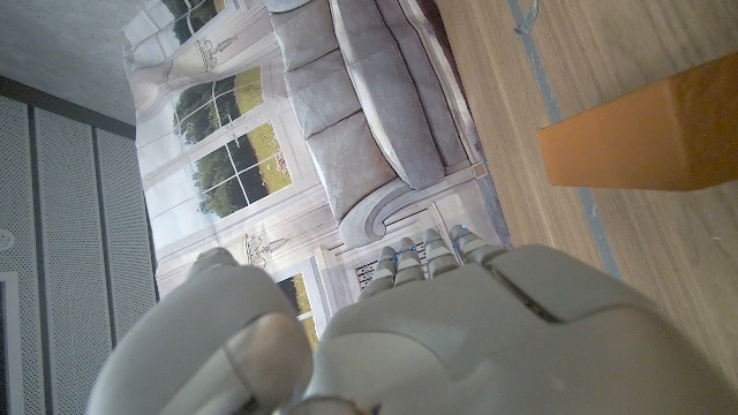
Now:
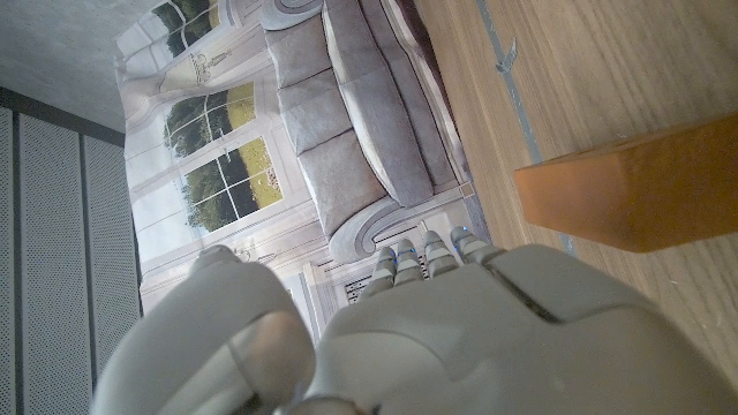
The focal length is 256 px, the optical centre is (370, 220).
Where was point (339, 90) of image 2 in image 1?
[347, 71]
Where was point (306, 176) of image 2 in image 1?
[315, 160]
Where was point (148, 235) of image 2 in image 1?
[161, 222]
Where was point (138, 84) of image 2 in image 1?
[147, 73]
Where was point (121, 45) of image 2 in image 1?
[129, 34]
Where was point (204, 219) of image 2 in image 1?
[215, 205]
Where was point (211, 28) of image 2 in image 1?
[217, 12]
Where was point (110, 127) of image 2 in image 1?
[121, 120]
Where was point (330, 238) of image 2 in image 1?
[340, 221]
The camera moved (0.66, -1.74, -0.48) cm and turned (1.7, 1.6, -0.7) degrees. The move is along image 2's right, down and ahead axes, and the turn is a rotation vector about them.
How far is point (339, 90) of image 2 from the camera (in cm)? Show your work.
Match in image 1: (347, 71)
Lens distortion: small, but non-square pixels can throw off triangulation
Depth by eye ~ 59.1 cm
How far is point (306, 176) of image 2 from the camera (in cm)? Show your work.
Match in image 1: (315, 160)
Lens distortion: small
Corrected for the turn = (315, 160) rotated by (-1.7, -1.6, 0.7) degrees = (309, 167)
Parallax in y = 167 - 176 = -9 px, too small to triangulate
Depth by eye ~ 59.2 cm
